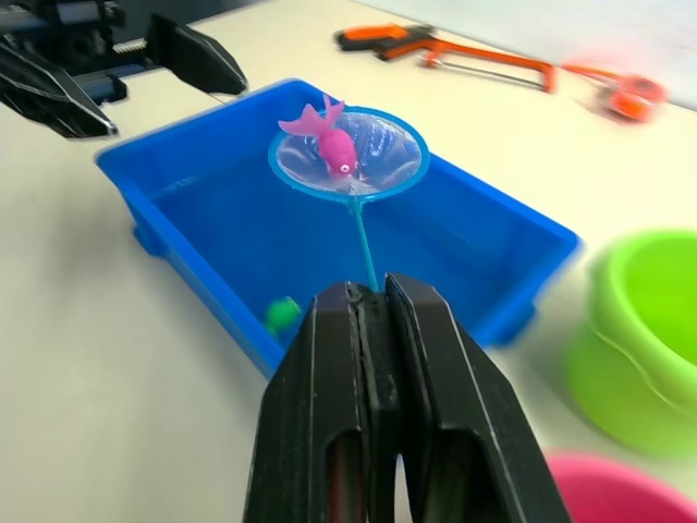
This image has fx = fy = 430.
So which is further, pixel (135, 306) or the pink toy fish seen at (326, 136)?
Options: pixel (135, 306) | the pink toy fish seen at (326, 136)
pixel (135, 306)
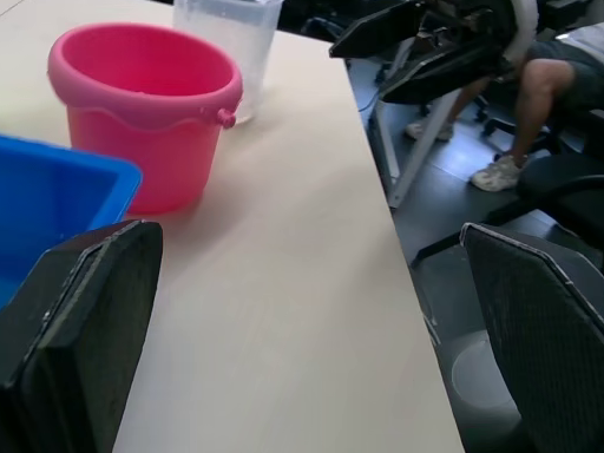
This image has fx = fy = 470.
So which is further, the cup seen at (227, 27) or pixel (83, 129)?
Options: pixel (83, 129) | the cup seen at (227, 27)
the cup seen at (227, 27)
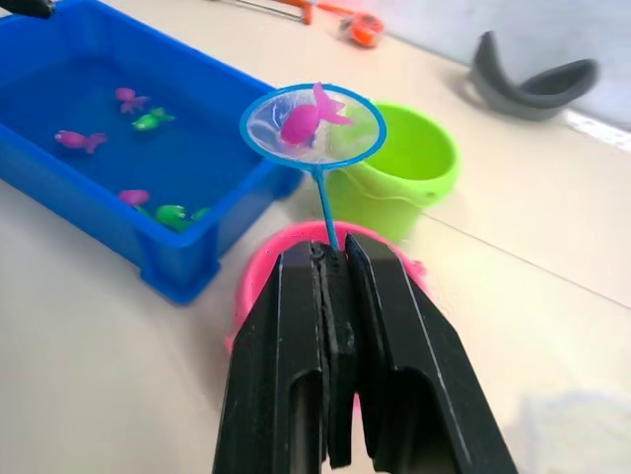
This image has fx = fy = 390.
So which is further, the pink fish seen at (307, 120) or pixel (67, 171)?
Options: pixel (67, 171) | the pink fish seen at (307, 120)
pixel (67, 171)
